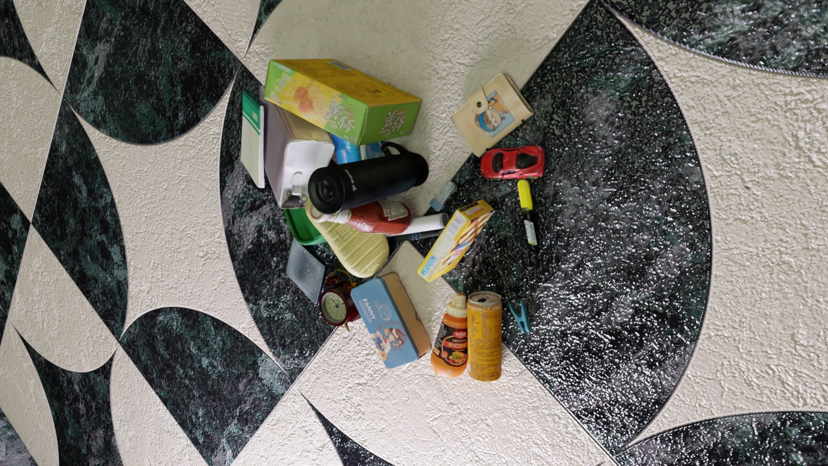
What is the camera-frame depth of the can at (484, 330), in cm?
100.3
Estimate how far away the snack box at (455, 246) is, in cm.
97.2
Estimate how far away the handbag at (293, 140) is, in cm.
106.9
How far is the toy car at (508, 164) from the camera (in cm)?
90.9
